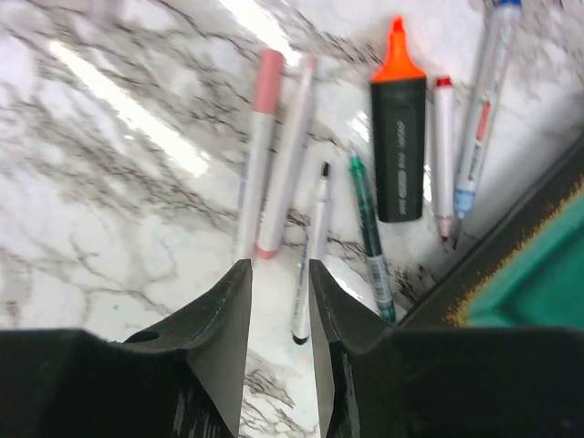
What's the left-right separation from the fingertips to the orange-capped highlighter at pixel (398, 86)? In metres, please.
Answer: right 0.056
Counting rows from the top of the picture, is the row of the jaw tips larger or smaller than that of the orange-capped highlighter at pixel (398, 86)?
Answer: larger
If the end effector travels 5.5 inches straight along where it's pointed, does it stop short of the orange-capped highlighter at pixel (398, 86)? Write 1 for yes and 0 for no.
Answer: 0
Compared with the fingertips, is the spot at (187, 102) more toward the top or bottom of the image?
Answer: top
